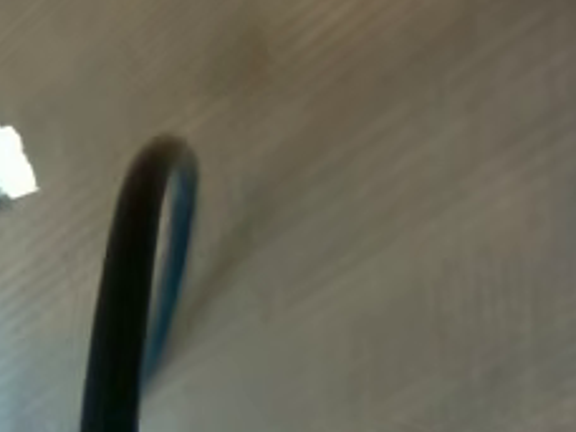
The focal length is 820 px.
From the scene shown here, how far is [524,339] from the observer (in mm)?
205

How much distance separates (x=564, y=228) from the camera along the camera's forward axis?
0.204 m

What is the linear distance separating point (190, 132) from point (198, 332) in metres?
0.051

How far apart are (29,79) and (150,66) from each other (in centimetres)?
3.4

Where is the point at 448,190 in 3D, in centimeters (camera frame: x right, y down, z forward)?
(3.6, -0.6, 20.6)

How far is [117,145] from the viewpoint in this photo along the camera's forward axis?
0.212 m

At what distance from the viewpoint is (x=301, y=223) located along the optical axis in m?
0.208

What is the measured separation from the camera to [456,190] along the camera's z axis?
206 millimetres

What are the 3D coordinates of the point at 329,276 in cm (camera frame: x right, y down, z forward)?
(0.9, 1.5, 20.8)

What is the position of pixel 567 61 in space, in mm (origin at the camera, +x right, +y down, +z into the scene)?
(61, -35, 204)

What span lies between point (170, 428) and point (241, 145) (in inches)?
2.96

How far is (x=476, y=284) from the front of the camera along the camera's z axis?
0.675ft

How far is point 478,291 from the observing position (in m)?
0.206

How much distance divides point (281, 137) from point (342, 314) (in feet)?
0.150

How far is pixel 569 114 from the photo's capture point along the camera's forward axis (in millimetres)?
204

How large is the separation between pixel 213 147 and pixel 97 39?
43 millimetres

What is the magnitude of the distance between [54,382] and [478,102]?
12.8cm

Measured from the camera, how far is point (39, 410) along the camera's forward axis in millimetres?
215
